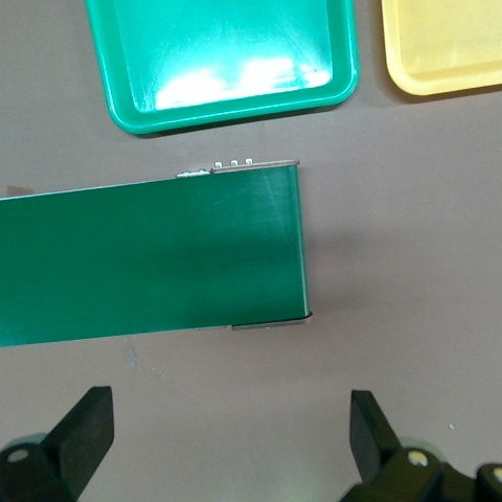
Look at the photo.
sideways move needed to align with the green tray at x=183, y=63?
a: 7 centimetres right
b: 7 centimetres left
b
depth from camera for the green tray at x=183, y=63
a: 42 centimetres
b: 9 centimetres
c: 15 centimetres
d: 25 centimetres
a
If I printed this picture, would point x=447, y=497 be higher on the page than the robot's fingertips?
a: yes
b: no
b
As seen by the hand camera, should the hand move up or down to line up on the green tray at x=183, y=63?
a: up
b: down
a
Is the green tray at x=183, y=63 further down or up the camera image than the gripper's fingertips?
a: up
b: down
a
